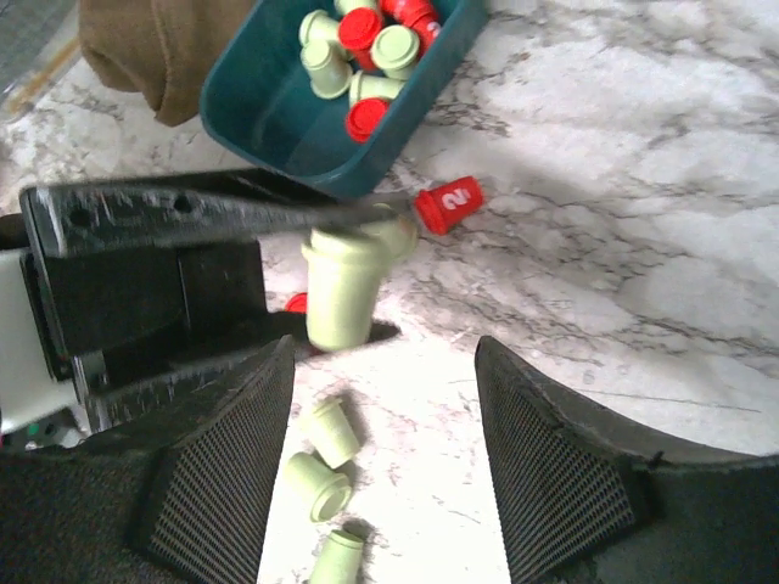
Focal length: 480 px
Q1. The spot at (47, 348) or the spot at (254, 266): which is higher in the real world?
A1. the spot at (47, 348)

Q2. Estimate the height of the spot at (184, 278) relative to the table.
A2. about 6.9 inches

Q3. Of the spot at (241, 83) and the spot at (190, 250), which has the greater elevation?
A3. the spot at (190, 250)

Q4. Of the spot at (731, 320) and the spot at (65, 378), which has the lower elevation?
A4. the spot at (731, 320)

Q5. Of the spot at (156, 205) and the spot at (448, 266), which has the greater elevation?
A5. the spot at (156, 205)

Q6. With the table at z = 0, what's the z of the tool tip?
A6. about 7.7 inches

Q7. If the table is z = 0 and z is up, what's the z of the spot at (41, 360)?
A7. about 8.2 inches

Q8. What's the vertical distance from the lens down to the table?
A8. about 13.3 inches

